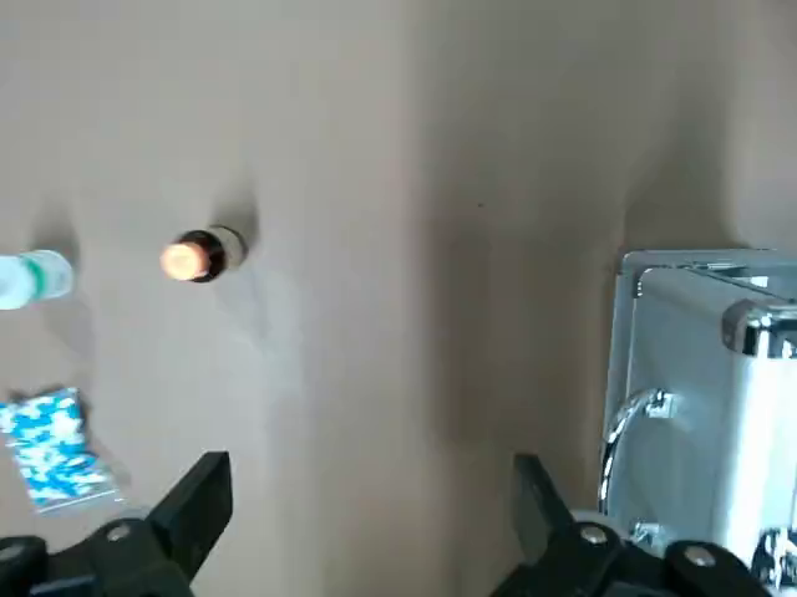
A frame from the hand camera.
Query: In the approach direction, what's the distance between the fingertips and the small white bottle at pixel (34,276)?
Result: I'd say 26.2 cm.
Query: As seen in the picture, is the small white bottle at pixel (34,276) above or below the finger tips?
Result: In the picture, the small white bottle at pixel (34,276) is above the finger tips.
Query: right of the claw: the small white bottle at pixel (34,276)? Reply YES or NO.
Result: NO
